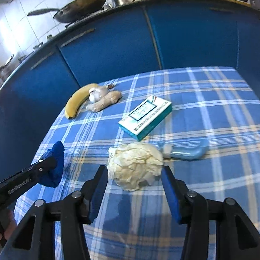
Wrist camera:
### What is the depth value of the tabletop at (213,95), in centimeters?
The tabletop at (213,95) sits about 22.8cm away.

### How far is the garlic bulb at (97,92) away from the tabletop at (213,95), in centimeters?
My estimate is 26.8cm.

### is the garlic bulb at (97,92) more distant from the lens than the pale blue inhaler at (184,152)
yes

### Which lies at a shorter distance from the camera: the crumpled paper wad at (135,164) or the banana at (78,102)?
Closer: the crumpled paper wad

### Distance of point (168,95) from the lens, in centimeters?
Close to 26.8cm.

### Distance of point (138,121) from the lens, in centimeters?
Around 21.9cm.

